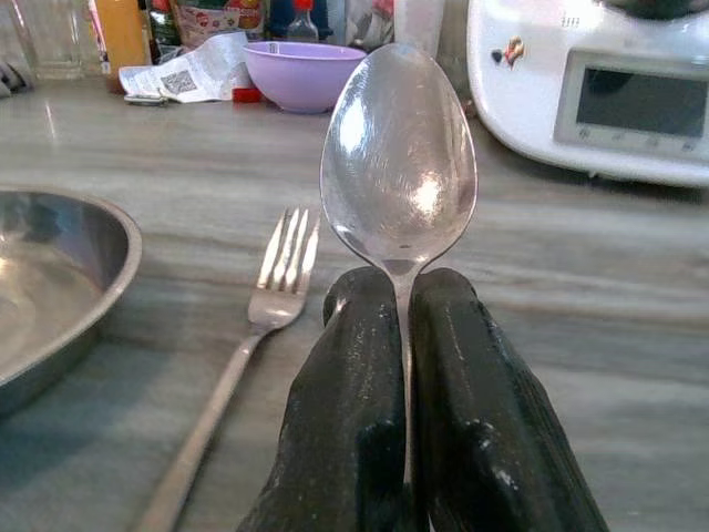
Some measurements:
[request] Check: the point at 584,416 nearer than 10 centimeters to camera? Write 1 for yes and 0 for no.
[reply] 0
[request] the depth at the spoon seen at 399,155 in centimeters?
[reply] 12.1
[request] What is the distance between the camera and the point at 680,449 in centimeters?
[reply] 14.7
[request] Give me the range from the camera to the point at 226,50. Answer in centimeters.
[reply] 53.5
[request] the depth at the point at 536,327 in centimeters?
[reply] 19.8
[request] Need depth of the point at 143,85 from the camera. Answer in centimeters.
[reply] 51.0
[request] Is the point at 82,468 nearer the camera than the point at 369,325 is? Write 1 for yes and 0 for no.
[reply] 0
